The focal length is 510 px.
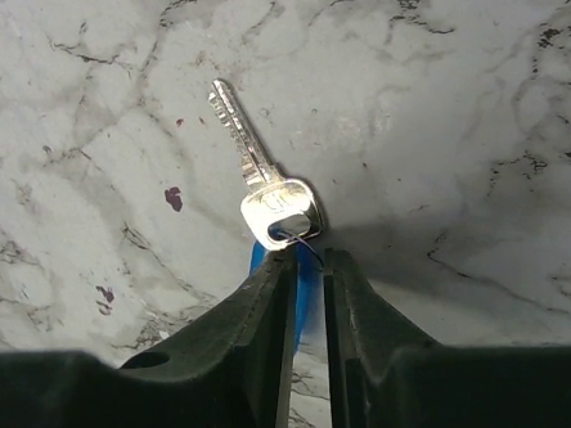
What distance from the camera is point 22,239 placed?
245 millimetres

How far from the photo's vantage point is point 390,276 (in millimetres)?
146

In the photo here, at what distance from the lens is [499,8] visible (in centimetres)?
9.8

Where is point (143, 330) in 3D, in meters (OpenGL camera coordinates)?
(-0.062, -0.052, -0.231)

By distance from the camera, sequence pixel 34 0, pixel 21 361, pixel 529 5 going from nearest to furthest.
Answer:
pixel 21 361, pixel 529 5, pixel 34 0

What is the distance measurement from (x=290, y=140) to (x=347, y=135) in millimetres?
18

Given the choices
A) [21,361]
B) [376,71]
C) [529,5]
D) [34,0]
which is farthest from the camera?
[34,0]

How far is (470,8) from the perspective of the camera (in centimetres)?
10.1

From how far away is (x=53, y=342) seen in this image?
28.5cm

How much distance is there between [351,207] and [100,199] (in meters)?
0.106

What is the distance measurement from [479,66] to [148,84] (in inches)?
3.88

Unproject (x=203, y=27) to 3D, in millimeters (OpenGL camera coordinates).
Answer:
(-22, 51, -137)

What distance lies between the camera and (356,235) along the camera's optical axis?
5.72 inches

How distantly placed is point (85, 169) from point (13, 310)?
0.456 ft

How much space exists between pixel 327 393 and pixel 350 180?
0.301 ft

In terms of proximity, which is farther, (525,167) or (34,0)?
(34,0)

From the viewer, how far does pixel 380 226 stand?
140 mm

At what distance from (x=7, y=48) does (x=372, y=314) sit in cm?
16.4

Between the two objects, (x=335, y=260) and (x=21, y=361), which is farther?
(x=335, y=260)

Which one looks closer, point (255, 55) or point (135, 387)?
point (135, 387)

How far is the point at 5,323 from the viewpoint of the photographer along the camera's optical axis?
0.995 ft

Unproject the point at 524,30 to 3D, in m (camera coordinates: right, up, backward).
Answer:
(0.049, 0.038, -0.098)

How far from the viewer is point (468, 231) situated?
12.6 centimetres
